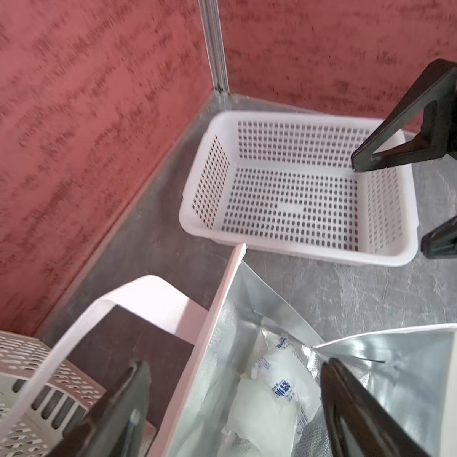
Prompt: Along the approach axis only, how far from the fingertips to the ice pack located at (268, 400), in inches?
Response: Around 5.5 inches forward.

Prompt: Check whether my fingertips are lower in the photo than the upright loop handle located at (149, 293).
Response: Yep.

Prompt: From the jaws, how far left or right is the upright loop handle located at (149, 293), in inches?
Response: Looks like 2.0 inches left.

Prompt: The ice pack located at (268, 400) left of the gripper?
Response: Nope.

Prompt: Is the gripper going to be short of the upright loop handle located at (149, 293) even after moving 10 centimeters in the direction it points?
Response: Nope.

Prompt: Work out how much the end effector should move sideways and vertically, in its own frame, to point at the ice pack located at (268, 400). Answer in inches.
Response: The gripper should go 1.7 inches right and 9.9 inches down.

